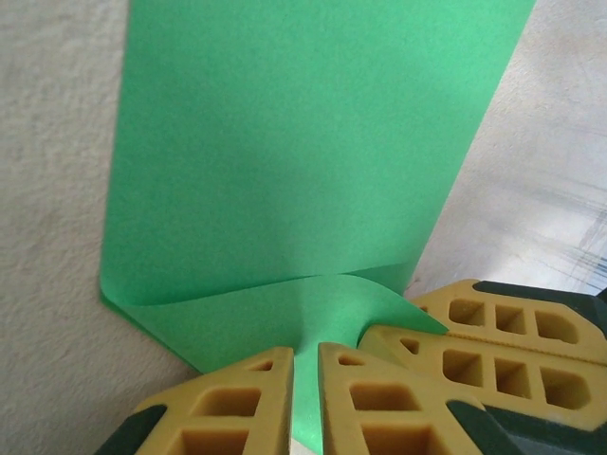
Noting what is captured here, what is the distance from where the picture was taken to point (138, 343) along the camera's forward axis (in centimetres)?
6.7

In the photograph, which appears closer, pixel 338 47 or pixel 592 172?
pixel 338 47

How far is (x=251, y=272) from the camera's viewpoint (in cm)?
7.9

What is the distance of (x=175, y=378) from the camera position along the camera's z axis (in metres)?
0.077

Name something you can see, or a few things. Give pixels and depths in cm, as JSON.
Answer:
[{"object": "paper", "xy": [303, 142], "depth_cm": 7.3}]

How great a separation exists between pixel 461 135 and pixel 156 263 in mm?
95

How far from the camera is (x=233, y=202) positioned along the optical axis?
0.225 ft

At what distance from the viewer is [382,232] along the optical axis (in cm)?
10.6

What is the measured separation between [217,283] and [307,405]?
58 millimetres

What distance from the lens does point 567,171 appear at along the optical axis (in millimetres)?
208

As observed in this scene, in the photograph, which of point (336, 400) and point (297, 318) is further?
point (297, 318)

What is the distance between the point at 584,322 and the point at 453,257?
0.165 ft

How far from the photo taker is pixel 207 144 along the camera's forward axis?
60 mm

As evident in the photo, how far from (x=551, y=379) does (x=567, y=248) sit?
0.266 m

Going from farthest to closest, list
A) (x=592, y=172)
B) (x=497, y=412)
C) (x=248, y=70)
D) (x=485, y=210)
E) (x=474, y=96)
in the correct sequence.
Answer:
(x=592, y=172)
(x=485, y=210)
(x=474, y=96)
(x=497, y=412)
(x=248, y=70)

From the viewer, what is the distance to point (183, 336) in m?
0.071

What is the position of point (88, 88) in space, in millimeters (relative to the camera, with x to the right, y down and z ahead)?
(-27, -17, 46)

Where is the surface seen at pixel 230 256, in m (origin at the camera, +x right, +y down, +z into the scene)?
(-0.014, 0.006, 0.074)
